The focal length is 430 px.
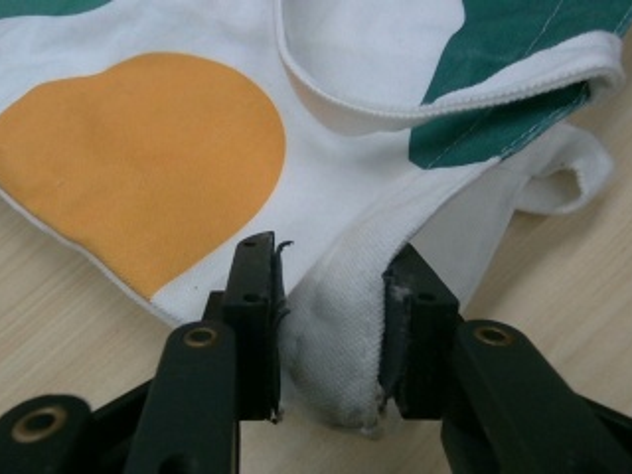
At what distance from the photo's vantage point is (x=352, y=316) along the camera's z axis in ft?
0.275

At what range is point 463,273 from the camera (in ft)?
0.402

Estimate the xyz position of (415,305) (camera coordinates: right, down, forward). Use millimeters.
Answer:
(17, 11, 73)

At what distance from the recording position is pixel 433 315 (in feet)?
0.240

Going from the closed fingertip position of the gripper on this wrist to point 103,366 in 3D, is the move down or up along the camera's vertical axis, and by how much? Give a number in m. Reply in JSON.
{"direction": "down", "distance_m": 0.040}

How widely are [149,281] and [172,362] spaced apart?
0.077m

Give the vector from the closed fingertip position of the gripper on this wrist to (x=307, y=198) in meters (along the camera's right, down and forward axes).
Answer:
(-0.005, -0.020, 0.030)

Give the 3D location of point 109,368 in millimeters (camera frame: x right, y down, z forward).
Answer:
(-75, 48, 151)

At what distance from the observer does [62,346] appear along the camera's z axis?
0.159 m

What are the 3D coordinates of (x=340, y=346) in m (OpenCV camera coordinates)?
(0.005, 0.022, 0.085)

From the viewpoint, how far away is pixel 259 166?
16.1 cm

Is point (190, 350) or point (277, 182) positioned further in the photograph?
point (277, 182)

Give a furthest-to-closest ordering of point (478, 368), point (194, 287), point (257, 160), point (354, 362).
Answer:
point (257, 160) → point (194, 287) → point (354, 362) → point (478, 368)

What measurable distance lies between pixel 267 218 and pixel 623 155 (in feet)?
0.405

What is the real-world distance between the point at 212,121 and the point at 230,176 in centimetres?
3.0

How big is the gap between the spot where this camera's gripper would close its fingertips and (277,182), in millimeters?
52

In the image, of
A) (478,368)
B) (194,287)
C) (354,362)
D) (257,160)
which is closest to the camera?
(478,368)

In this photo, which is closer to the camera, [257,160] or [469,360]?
[469,360]

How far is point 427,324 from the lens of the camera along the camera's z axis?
74 millimetres

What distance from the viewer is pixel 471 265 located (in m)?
0.124

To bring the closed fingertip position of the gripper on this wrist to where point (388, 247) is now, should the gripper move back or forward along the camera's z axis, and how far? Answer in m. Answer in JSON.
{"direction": "back", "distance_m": 0.028}

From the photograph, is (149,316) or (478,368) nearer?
(478,368)

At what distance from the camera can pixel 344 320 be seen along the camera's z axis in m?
0.084

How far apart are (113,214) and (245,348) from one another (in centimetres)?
10.6

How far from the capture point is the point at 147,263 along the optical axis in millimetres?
137

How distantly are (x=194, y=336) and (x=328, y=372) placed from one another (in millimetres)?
30

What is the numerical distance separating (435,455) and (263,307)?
7.7 cm
